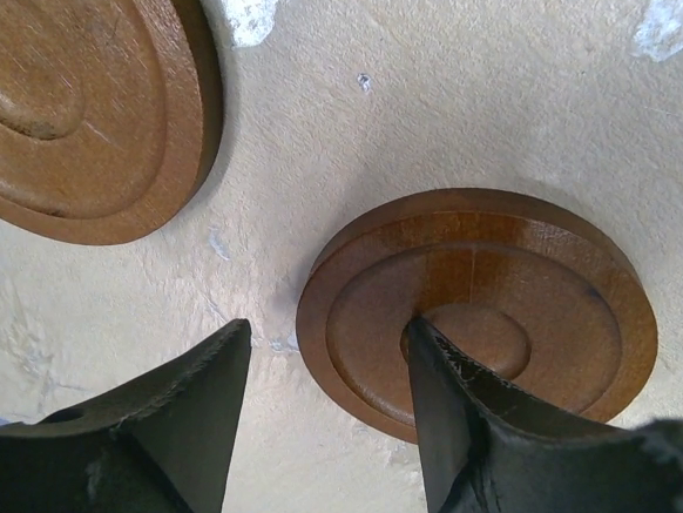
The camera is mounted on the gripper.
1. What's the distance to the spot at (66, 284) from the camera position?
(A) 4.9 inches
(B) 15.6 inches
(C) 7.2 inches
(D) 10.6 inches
(C) 7.2 inches
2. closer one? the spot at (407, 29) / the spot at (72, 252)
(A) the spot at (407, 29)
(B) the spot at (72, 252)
(A) the spot at (407, 29)
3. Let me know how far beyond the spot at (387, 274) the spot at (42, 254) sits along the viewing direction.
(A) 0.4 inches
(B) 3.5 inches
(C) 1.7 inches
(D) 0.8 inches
(C) 1.7 inches
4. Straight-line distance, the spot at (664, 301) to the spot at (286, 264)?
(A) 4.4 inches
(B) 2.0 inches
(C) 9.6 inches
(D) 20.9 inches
(A) 4.4 inches
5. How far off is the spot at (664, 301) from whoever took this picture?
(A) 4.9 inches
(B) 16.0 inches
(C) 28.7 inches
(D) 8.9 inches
(A) 4.9 inches
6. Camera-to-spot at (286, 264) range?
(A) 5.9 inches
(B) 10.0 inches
(A) 5.9 inches
